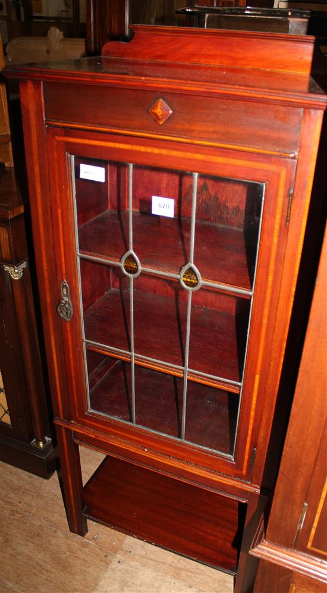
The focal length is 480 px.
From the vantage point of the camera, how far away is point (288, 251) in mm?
777

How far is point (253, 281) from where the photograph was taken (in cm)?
85

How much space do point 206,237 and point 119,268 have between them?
199mm

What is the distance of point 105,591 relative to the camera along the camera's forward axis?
1294 mm

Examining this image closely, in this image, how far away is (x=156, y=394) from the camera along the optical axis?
121cm

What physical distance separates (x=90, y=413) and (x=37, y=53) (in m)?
1.26

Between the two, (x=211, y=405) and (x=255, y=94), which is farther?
(x=211, y=405)

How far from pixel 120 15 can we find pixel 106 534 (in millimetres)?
1479

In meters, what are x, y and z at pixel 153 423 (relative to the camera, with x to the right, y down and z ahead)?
(-0.02, 0.30, 1.12)

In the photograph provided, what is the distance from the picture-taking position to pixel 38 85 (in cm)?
86

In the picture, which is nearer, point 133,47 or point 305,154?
point 305,154

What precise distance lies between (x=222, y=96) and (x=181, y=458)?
2.52 ft

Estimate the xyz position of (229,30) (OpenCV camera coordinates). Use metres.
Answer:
(0.13, -0.51, 0.91)

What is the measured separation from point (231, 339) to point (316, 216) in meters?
0.41

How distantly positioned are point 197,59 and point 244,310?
502 mm

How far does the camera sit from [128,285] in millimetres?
1034

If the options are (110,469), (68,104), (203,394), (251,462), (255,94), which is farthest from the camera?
(110,469)

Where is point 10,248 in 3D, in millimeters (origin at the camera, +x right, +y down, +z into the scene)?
(-405, -126, 1259)

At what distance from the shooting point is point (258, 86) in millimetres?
711

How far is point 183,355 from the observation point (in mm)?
1055

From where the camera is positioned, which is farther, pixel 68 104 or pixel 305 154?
pixel 68 104

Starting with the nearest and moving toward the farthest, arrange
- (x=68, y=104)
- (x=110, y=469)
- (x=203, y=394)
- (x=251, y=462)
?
1. (x=68, y=104)
2. (x=251, y=462)
3. (x=203, y=394)
4. (x=110, y=469)

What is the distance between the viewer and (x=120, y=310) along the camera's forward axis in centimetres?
116
